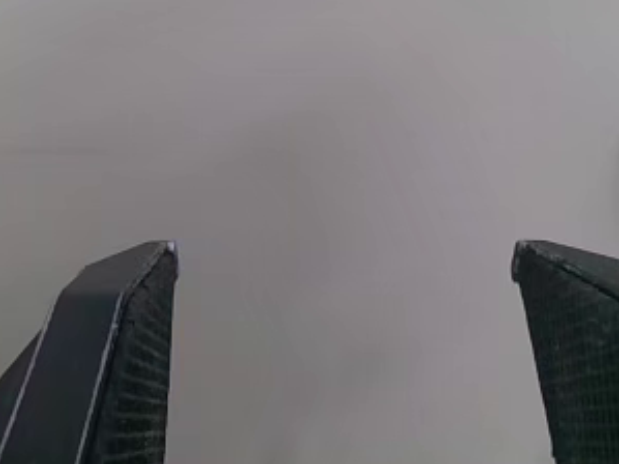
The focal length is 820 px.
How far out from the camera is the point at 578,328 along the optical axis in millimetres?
87

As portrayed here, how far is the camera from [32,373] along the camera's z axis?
0.222 feet

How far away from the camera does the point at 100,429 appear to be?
6.4 cm

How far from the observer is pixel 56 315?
7.3 cm

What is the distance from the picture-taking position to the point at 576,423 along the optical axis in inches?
3.42

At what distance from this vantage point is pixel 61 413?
64mm

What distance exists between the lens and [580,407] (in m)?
0.09
